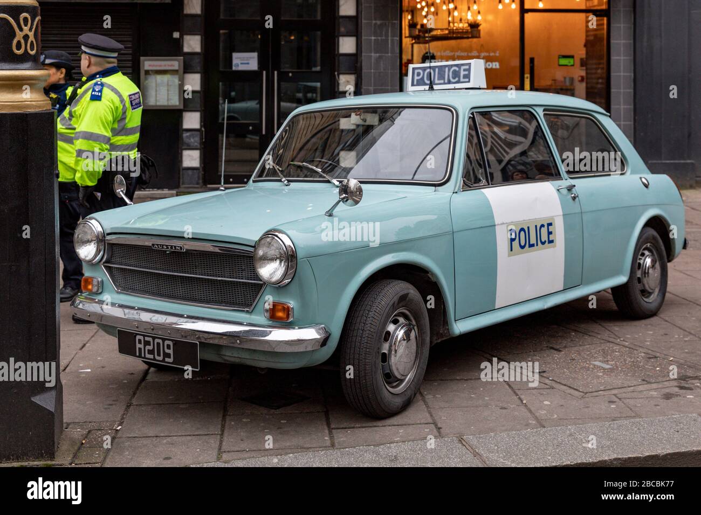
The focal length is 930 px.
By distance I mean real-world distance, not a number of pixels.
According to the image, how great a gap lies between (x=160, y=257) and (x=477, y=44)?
10.5 metres

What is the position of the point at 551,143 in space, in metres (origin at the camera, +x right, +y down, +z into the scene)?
(1.34, -0.76, 6.21)

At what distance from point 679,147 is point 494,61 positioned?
3.23 m

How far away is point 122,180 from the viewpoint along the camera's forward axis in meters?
5.51

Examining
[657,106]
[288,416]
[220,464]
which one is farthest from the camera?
[657,106]

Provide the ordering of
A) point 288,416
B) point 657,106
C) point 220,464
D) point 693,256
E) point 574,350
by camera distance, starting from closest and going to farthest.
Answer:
1. point 220,464
2. point 288,416
3. point 574,350
4. point 693,256
5. point 657,106

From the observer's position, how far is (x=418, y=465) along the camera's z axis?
4.05m

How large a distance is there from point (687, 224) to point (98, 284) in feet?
29.1

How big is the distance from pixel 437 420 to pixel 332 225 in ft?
3.84

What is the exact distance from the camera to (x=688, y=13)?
47.6 ft

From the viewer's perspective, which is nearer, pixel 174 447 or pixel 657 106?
pixel 174 447

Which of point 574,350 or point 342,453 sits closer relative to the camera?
point 342,453

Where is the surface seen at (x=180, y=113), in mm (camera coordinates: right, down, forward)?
(-2469, -2093, 13500)

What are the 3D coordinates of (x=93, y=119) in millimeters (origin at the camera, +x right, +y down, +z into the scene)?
(-1932, -1040, 6996)

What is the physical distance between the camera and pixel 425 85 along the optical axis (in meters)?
6.79

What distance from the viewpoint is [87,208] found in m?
7.24

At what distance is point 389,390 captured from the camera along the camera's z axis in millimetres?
4773

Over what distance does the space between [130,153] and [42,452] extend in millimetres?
3554

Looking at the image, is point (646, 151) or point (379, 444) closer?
point (379, 444)

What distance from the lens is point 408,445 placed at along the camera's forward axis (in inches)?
167

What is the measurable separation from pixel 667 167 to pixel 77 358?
36.3 feet

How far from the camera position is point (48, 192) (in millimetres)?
4160

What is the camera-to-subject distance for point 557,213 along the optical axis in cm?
589
